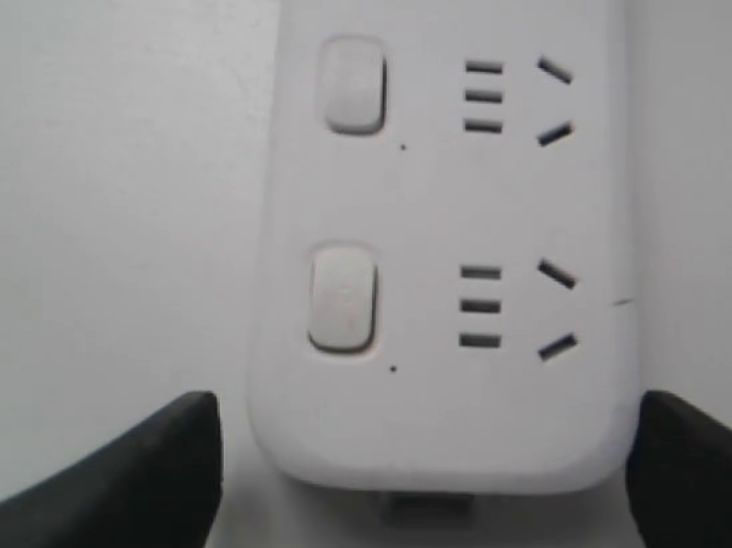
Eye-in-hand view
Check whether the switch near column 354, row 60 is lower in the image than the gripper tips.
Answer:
No.
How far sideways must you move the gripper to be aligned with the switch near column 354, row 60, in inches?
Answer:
Maybe 0.6 in to the left.
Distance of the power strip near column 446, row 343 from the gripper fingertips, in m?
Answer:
Distance is 0.023 m.
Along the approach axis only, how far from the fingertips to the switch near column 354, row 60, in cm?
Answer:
About 3.6 cm, forward only.
